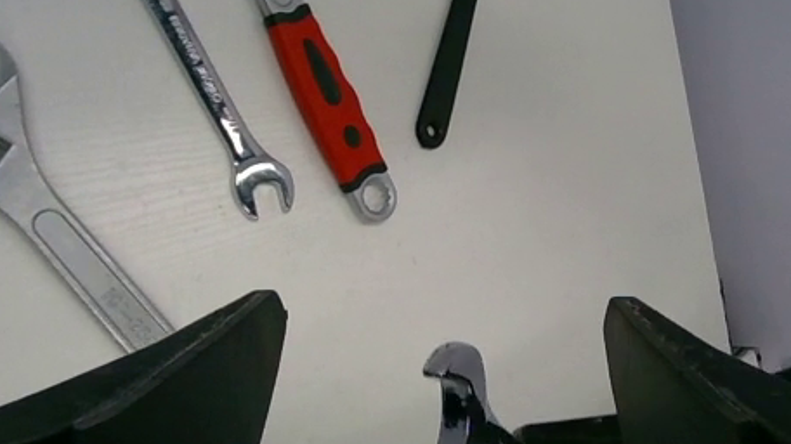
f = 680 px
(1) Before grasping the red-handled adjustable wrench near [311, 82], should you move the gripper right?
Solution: No
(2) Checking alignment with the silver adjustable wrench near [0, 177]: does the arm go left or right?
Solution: Left
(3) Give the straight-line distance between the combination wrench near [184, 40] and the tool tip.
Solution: About 0.260 meters
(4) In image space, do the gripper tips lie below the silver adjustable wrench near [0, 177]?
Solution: Yes
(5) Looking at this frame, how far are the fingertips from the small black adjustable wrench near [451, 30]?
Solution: About 0.355 meters
